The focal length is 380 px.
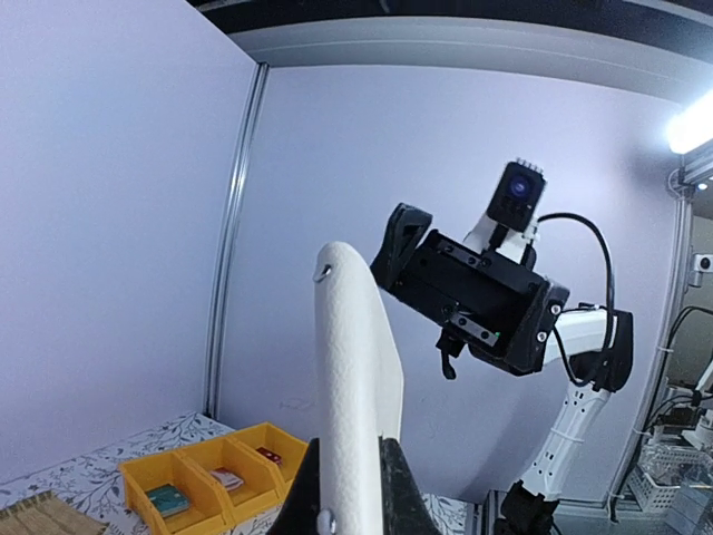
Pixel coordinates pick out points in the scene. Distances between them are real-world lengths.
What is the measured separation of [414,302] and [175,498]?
560 mm

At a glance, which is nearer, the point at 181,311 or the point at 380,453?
the point at 380,453

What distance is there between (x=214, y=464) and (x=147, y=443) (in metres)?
0.18

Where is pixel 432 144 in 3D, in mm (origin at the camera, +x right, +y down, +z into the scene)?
(170, -251, 773)

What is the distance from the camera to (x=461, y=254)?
27.2 centimetres

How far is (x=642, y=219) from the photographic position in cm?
62.2

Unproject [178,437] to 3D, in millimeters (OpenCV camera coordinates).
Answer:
(-396, 398, 739)

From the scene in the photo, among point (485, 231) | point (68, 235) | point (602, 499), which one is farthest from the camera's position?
point (602, 499)

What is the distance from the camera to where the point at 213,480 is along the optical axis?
51.3 cm

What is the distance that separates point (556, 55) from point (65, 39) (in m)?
2.27

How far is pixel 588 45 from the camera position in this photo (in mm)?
1594

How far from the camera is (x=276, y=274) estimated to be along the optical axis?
0.89m

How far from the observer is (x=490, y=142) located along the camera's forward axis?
73.2 centimetres

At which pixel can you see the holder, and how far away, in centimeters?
(354, 390), 8.1 centimeters

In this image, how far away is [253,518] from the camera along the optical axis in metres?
0.53

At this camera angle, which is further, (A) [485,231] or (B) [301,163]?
(B) [301,163]

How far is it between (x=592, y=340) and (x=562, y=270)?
0.28 metres

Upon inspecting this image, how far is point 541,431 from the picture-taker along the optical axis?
26.71 inches
